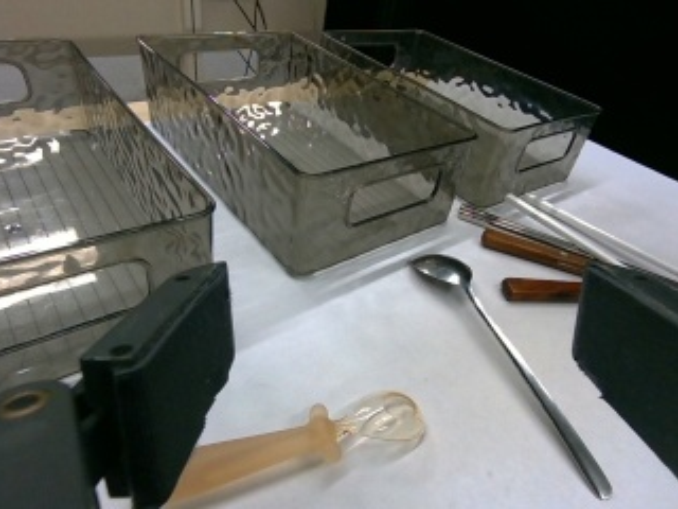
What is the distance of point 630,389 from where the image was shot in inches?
3.03

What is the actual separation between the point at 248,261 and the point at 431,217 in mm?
141

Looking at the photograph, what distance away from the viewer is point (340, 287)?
0.980 feet

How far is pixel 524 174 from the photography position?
15.75 inches

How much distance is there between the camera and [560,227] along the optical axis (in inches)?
15.26

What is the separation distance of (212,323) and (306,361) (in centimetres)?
17.1

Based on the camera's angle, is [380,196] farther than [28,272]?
Yes

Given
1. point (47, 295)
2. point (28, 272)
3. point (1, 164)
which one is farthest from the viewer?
point (1, 164)

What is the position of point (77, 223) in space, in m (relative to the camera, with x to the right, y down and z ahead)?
(-0.171, -0.020, 0.312)

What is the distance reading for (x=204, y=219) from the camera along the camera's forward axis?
0.704ft

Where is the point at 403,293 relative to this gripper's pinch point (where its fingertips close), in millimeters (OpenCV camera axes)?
(26, 18, 188)

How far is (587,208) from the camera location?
1.385 feet

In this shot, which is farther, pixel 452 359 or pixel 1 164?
pixel 1 164

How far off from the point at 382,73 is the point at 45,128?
294 mm

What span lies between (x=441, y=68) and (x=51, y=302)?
488 mm

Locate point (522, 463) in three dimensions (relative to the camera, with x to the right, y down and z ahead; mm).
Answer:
(88, 101, 215)

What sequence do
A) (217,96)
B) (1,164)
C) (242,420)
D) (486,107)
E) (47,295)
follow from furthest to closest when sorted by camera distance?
(486,107)
(217,96)
(1,164)
(47,295)
(242,420)

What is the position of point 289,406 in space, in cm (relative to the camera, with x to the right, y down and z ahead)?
(-2.4, 7.4, 22.7)

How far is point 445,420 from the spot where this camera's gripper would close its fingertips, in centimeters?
14.4

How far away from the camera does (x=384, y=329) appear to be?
0.273 m

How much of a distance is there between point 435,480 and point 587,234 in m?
0.278

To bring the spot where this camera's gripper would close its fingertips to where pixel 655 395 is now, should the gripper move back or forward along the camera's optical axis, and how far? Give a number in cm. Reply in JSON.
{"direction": "back", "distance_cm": 4.1}

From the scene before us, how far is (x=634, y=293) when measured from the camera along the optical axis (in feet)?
0.250

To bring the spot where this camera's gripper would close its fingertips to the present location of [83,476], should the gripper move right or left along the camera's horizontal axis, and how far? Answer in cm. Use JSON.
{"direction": "left", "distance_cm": 4.3}

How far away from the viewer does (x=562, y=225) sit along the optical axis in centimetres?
39.4

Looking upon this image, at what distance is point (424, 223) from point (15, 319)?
0.260 metres

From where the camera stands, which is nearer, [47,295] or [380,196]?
[47,295]
